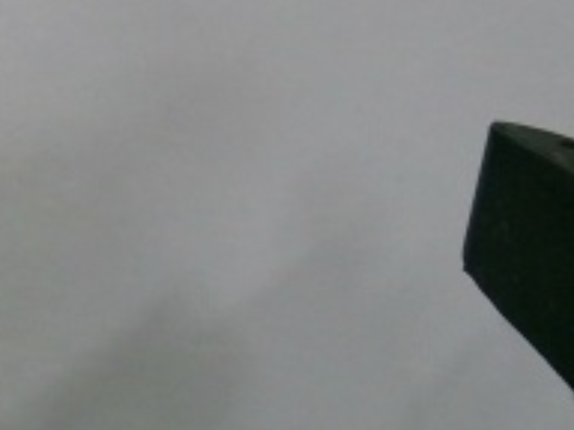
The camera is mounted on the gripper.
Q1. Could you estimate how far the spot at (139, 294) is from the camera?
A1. Somewhere near 138 millimeters.

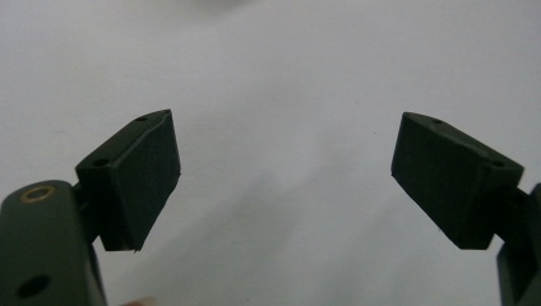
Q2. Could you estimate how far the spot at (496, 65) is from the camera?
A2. Somewhere near 190 millimeters.

